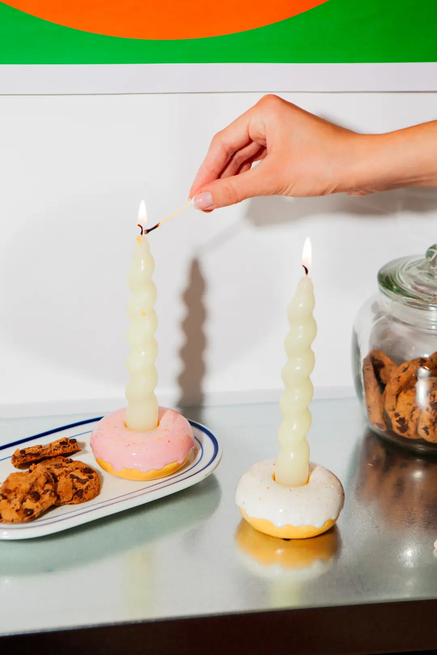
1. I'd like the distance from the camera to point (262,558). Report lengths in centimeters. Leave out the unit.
81.6
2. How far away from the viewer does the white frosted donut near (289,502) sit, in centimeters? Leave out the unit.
81.6
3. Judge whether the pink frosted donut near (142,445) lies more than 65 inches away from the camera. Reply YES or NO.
NO
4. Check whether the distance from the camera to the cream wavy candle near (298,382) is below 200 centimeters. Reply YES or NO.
YES
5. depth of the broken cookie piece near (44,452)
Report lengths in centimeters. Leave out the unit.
90.7
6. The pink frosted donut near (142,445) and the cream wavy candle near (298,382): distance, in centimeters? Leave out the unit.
15.9
